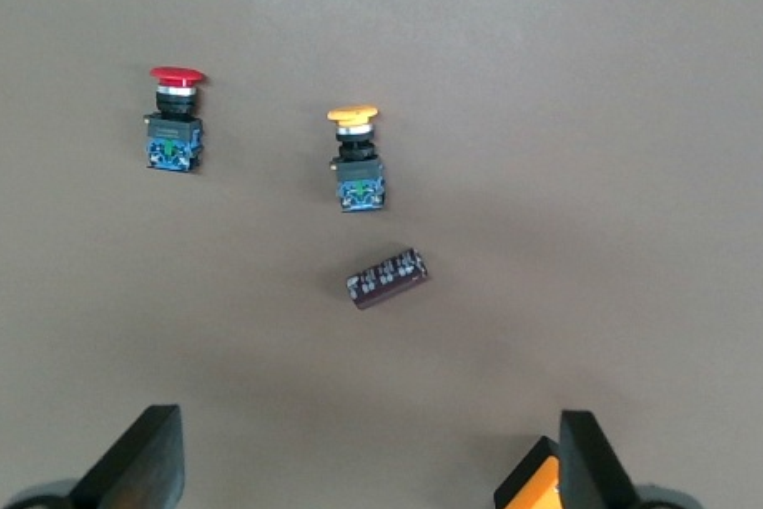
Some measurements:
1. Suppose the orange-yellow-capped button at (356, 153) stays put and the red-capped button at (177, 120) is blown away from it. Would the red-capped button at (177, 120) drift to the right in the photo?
no
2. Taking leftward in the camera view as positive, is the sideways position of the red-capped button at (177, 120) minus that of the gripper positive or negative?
positive
